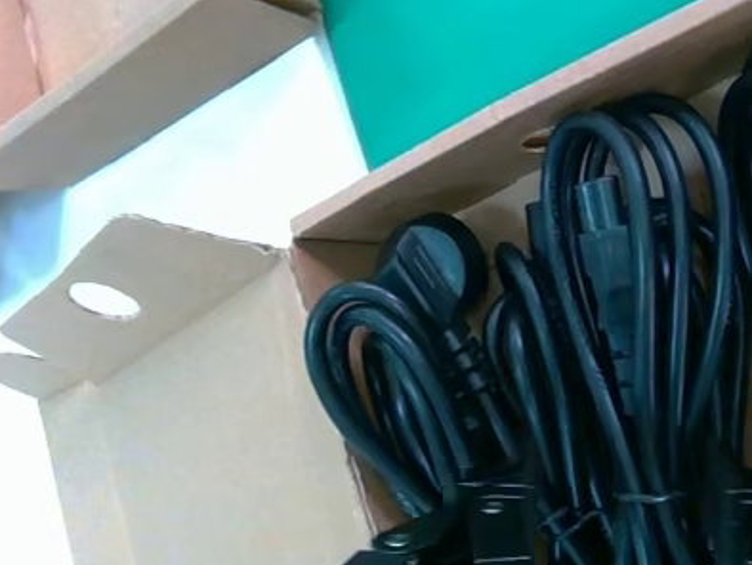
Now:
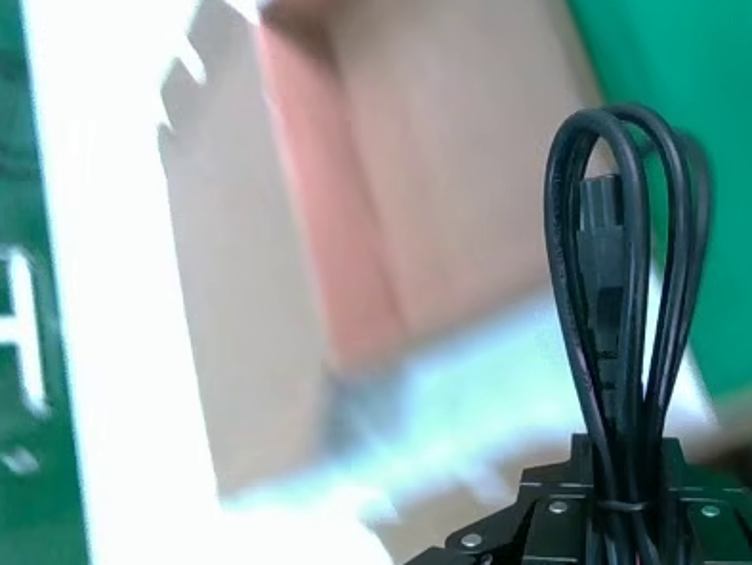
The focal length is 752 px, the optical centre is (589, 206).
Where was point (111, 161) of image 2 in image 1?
out of view
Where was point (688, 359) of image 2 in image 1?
[350, 144]
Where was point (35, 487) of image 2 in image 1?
out of view
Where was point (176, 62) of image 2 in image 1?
out of view
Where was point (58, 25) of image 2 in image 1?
out of view
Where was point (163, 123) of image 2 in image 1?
out of view
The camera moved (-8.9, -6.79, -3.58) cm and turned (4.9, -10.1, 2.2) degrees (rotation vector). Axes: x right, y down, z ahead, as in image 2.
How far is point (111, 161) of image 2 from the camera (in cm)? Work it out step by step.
Same point in image 1: out of view, so can't triangulate
Estimated depth ≈ 67.1 cm
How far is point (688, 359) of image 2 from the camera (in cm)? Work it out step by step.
Same point in image 1: (350, 144)
Lens distortion: small
Without the rotation = (350, 144) rotated by (-4.9, 10.1, -2.2) degrees = (489, 216)
Parallax in x = 489 - 688 = -199 px
Pixels from centre = 489 - 589 = -100 px
Depth = (focal length × move right - pixels from centre × move ahead) / parallax = (752 × (-8.9) - (-100) × (-3.58)) / (-199) = (-6692.8 - 358) / (-199) = -7050.8 / (-199) = 35.4 cm
